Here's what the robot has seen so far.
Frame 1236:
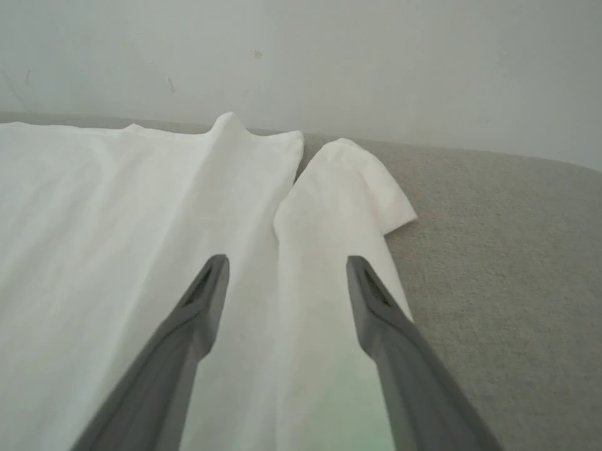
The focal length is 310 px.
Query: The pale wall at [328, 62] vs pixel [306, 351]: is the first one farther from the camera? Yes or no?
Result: yes
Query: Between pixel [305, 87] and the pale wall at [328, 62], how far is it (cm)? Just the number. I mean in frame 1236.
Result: 4.3
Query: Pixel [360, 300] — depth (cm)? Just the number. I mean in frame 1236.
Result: 8.9
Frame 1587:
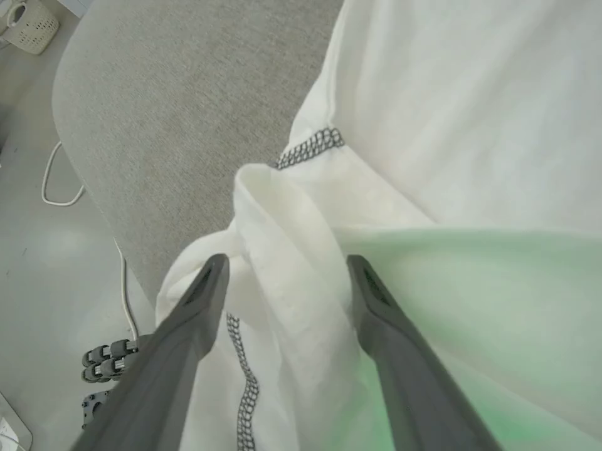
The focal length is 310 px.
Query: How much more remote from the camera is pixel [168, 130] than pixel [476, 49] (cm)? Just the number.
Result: 8.6
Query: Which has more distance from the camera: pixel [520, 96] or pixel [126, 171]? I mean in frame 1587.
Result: pixel [126, 171]
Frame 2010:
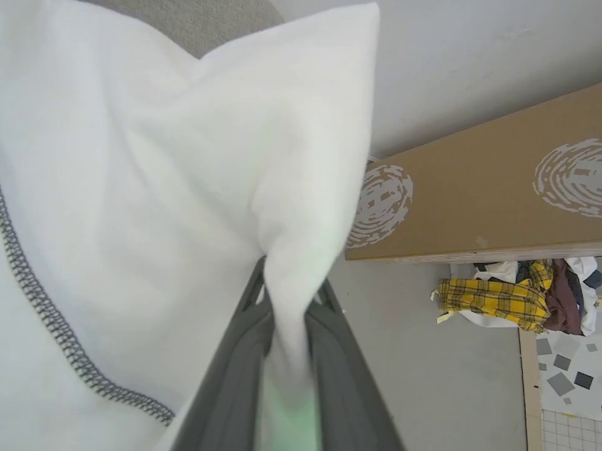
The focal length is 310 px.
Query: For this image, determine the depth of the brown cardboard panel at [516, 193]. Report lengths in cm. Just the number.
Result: 54.8
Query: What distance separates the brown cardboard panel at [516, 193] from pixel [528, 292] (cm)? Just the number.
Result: 41.0
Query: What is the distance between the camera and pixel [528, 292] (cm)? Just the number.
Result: 81.1
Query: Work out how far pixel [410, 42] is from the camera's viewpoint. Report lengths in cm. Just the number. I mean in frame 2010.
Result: 46.3
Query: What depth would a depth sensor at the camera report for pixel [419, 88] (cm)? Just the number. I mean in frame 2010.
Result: 57.1
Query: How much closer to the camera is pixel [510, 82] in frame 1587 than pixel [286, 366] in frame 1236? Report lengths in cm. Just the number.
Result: 2.2
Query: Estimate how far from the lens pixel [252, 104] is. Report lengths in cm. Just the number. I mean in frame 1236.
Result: 43.2
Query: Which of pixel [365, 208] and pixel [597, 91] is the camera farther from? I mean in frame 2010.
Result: pixel [365, 208]
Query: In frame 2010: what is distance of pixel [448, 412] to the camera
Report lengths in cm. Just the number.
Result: 100.7
